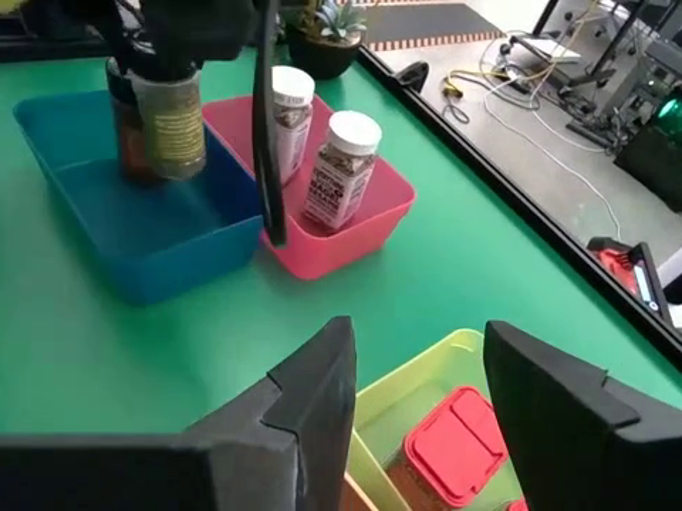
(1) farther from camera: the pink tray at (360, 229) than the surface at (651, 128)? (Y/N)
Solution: N
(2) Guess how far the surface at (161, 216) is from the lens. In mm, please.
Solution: 421
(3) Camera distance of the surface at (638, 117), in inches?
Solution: 101.4
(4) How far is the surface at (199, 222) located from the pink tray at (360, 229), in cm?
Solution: 14.9
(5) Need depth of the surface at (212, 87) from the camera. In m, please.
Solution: 0.558
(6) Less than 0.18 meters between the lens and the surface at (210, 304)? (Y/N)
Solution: N
